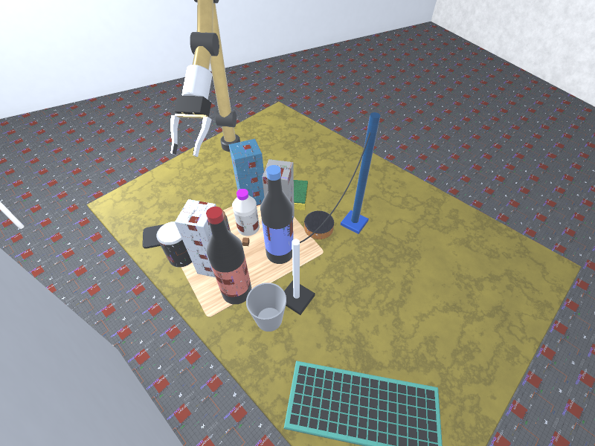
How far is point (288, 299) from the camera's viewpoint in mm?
839

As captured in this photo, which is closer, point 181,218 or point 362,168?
point 181,218

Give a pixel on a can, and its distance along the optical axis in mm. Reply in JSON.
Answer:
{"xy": [173, 245], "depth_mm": 837}

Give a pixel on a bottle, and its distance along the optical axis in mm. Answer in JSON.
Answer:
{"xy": [227, 259], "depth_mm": 700}

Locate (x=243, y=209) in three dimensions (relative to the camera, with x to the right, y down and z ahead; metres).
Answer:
(-0.142, -0.036, 0.901)

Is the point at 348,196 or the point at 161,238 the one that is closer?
the point at 161,238

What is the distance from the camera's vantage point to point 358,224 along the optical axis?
0.989 metres

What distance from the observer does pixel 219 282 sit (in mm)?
776

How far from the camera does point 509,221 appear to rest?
2.068 m

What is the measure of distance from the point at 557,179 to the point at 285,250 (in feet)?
7.572

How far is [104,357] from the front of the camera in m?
1.179

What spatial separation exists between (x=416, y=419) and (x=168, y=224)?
705 mm

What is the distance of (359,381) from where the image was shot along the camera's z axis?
715 millimetres

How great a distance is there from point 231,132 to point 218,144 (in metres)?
0.099

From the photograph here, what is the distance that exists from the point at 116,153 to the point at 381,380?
8.114 feet

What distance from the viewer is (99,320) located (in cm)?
167.7

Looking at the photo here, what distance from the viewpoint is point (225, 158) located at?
47.39 inches

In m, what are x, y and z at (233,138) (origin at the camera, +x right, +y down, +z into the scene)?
(-0.225, -0.298, 1.207)
